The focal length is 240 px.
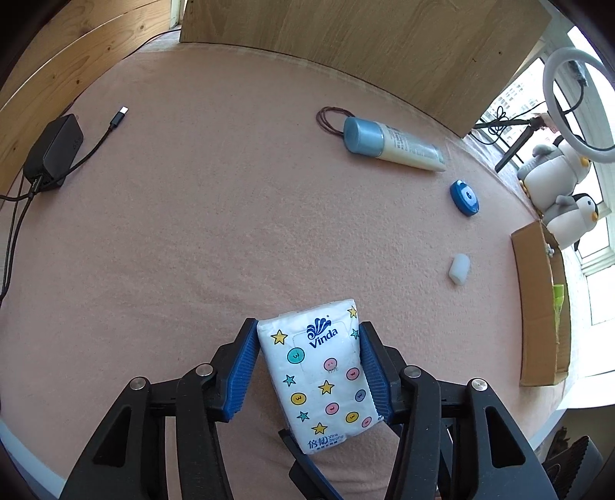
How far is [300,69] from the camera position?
250mm

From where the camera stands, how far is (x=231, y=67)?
214 millimetres

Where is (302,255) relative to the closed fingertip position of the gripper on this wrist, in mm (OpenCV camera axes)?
(-4, -39, 32)

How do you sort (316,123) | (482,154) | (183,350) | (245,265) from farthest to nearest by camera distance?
(482,154)
(316,123)
(245,265)
(183,350)

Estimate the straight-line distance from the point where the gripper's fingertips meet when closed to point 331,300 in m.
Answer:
0.034

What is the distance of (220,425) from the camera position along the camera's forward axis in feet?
0.365

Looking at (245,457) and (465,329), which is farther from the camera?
(465,329)

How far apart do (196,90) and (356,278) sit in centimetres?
25.1

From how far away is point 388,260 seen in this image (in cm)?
18.4

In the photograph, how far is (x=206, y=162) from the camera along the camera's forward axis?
0.163m

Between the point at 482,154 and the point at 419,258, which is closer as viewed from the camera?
the point at 419,258

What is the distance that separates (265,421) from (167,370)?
0.220 feet

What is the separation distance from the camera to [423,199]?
0.740 feet

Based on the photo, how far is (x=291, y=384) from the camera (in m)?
0.098

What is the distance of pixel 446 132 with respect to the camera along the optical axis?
0.319 meters

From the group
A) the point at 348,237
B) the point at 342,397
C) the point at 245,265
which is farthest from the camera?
the point at 348,237

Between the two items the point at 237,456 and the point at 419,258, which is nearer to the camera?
the point at 237,456

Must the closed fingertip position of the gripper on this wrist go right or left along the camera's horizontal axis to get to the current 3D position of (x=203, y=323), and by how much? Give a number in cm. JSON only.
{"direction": "left", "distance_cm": 6.3}

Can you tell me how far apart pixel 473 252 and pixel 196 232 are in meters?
0.283

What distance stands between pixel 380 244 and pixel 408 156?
0.351 ft

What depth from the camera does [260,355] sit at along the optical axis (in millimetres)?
133

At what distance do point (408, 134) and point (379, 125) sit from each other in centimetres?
4.3

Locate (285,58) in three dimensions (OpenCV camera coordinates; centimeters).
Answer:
(-3.4, -30.2, 25.4)

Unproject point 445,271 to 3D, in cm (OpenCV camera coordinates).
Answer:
(13.3, 0.9, 20.3)

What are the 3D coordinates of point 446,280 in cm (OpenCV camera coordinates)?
(13.2, 1.7, 20.1)

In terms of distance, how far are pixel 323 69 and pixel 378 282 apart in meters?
0.317

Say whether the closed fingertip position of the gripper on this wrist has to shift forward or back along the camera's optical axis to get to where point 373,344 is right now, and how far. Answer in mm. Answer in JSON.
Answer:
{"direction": "back", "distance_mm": 33}
